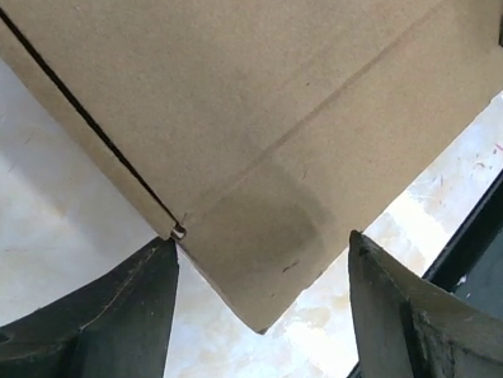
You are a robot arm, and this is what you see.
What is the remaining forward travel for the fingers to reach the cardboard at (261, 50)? approx. 29 mm
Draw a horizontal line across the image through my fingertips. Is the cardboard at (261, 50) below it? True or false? false
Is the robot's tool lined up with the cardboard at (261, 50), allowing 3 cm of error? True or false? false
